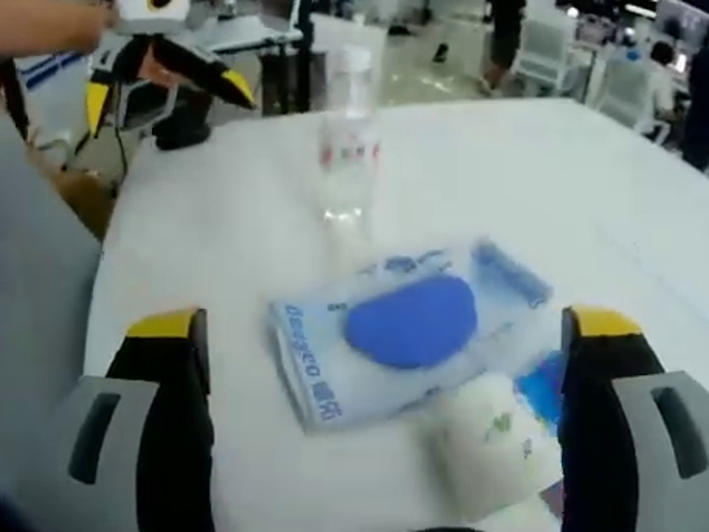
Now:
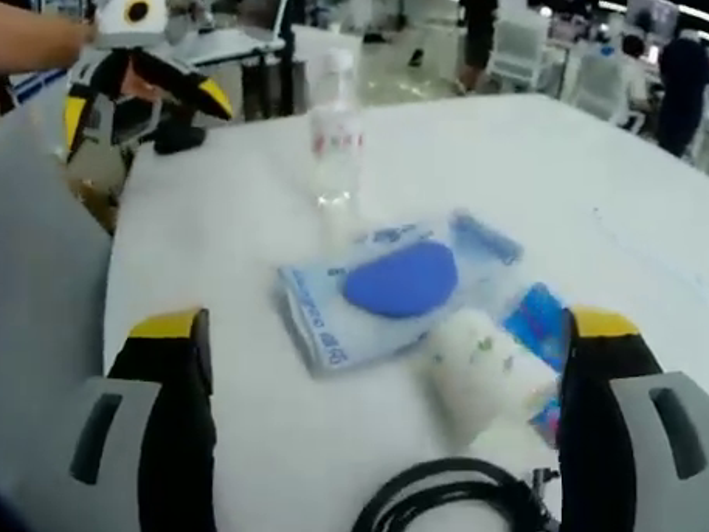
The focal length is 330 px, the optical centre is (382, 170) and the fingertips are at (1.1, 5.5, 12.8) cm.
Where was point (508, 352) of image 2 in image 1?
[527, 434]
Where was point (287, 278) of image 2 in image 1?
[279, 315]
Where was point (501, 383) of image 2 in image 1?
[516, 473]
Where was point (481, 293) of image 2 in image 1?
[502, 344]
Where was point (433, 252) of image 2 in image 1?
[451, 288]
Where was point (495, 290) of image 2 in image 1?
[518, 342]
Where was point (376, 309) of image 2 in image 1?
[380, 357]
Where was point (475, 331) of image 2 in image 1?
[492, 405]
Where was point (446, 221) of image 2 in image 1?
[467, 249]
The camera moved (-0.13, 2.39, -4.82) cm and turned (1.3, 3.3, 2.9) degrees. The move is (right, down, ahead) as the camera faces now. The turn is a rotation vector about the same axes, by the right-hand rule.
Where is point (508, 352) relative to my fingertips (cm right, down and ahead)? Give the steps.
Match in image 1: (527, 434)
Lens distortion: too large to triangulate
Depth ≈ 16.1 cm
Right of the camera ≈ 7.3 cm
Down from the camera ≈ 10.7 cm
From the fingertips = (right, down, depth) − fingertips = (7.3, 10.7, 16.1) − (1.1, 5.5, 12.8) = (6.2, 5.2, 3.3) cm
Is that point where the fingertips would close? no
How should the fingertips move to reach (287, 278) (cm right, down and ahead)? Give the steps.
Match in image 1: (279, 315)
Lens distortion: too large to triangulate
Depth ≈ 25.0 cm
Right of the camera ≈ -7.7 cm
Down from the camera ≈ 8.8 cm
From the fingertips = (right, down, depth) − fingertips = (-7.7, 8.8, 25.0) − (1.1, 5.5, 12.8) = (-8.8, 3.3, 12.2) cm
Is that point where the fingertips would close? no
